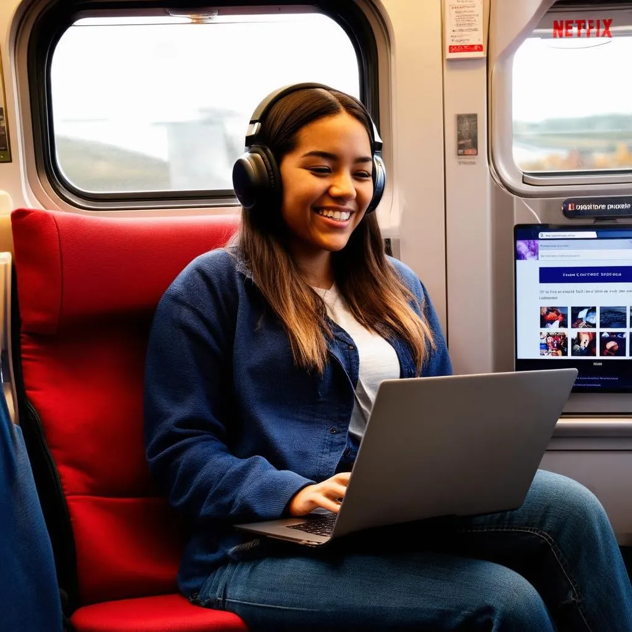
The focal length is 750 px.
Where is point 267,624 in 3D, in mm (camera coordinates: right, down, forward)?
(-76, 485, 1175)

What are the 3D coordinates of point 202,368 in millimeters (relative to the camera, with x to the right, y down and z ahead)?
(-206, 94, 1350)

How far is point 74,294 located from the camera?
4.84ft

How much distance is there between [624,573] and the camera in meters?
1.29

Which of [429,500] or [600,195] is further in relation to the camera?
[600,195]

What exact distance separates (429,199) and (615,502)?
977 millimetres

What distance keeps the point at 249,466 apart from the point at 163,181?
1018 millimetres

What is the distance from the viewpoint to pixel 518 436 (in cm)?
114

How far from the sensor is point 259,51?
201 centimetres

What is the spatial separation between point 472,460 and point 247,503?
1.22 feet

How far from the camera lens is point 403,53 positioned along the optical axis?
1.91 metres

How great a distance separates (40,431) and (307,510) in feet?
1.87

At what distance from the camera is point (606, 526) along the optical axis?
1292 millimetres

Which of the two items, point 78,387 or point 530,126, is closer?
point 78,387

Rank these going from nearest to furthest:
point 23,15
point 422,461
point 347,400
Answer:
1. point 422,461
2. point 347,400
3. point 23,15

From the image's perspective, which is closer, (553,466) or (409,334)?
(409,334)

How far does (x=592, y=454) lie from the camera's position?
2035 millimetres

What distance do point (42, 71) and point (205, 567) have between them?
1.33m

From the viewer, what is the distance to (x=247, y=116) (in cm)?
204

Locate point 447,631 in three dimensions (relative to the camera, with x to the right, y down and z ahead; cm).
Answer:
(20, 47, 112)

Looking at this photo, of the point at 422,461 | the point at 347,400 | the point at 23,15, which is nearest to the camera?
the point at 422,461

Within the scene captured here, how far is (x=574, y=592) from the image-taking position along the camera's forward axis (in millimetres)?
1249

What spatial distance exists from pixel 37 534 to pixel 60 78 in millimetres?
1241
